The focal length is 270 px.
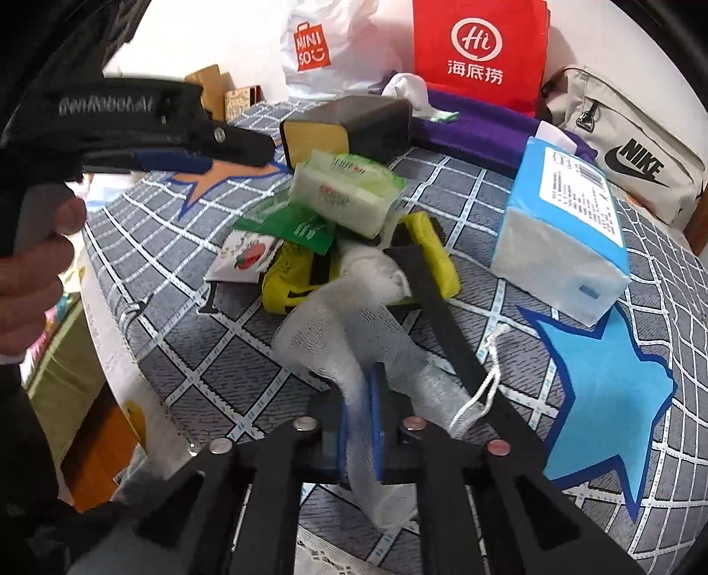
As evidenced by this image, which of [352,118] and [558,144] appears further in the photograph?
[558,144]

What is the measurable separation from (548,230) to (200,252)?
0.779 feet

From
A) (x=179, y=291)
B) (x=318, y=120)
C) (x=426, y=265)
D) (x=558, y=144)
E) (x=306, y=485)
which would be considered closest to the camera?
(x=306, y=485)

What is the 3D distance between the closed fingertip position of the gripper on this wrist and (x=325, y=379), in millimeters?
18

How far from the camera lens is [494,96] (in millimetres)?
317

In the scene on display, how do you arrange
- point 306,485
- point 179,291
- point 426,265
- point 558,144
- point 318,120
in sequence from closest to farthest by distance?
point 306,485
point 426,265
point 179,291
point 318,120
point 558,144

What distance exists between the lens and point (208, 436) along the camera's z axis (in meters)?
0.109

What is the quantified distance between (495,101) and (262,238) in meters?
0.441

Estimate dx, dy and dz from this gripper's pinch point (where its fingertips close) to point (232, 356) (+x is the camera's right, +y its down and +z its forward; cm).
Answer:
(-7.2, -0.6, 0.9)

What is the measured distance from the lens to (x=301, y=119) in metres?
0.193

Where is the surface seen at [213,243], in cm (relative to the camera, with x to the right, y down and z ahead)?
(-11.8, -4.6, 19.2)

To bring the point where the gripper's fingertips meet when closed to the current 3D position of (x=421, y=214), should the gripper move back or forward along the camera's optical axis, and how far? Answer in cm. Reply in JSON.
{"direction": "forward", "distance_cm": 2.8}

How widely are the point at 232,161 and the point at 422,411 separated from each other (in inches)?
5.68

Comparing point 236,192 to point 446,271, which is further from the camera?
point 236,192

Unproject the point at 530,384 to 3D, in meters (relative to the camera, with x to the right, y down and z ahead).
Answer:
(0.090, 0.044, 0.118)

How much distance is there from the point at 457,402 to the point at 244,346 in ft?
0.380

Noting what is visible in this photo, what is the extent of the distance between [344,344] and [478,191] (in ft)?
0.644

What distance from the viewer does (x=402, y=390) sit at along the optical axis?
0.399ft

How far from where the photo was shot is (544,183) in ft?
0.435

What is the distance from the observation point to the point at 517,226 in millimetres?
128

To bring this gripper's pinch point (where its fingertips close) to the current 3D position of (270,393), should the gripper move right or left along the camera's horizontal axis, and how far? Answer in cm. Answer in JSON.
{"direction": "left", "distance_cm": 4.6}

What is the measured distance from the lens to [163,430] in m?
0.110

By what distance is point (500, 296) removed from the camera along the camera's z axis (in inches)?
5.95

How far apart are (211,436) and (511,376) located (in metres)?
0.156

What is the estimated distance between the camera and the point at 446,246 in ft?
0.586

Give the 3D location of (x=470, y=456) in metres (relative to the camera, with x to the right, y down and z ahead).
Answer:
(0.032, 0.045, 0.066)

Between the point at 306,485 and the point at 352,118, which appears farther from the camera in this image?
the point at 352,118
